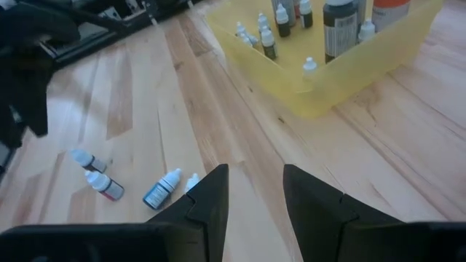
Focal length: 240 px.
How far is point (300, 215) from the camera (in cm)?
8.5
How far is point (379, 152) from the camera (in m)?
0.213
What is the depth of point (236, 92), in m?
0.334
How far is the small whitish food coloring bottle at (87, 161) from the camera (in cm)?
28.4
